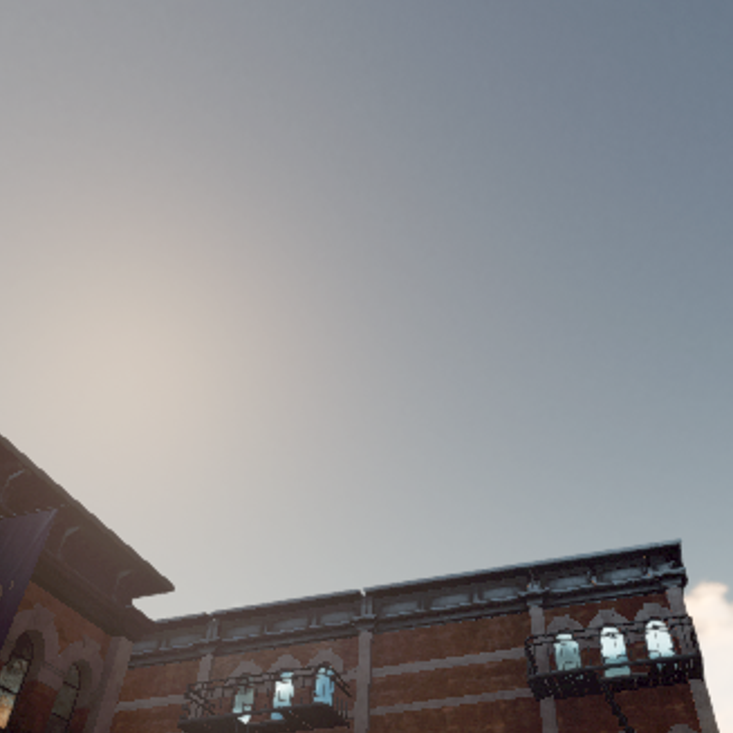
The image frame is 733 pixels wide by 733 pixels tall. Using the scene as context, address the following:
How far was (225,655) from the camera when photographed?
1770 cm

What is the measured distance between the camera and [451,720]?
1465cm

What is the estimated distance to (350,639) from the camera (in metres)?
16.8

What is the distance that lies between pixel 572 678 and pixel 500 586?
3186 mm

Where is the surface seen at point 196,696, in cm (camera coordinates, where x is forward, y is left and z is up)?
(1706, 377, -767)

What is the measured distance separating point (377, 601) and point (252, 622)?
3.25 metres

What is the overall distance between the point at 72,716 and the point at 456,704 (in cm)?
798

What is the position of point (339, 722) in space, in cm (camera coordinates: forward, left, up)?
(1531, 45, -765)

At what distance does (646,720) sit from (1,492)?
11.9m

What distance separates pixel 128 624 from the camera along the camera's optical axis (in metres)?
10.8

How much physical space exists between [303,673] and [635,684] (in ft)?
24.3

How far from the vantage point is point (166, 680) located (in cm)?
1781

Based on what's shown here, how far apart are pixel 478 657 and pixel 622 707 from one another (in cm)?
318

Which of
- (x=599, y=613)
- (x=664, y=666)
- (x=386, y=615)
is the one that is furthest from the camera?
(x=386, y=615)

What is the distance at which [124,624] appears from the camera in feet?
35.2

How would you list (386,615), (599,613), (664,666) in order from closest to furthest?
(664,666) → (599,613) → (386,615)

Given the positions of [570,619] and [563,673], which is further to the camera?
[570,619]

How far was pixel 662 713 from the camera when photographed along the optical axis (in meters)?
13.2

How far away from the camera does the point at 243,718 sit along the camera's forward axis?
16598 mm

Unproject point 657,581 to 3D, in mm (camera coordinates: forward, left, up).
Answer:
(14876, -6460, -4750)

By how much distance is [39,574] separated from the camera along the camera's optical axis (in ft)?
31.7

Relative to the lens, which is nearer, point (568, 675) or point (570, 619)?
point (568, 675)

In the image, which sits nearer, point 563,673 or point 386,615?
point 563,673
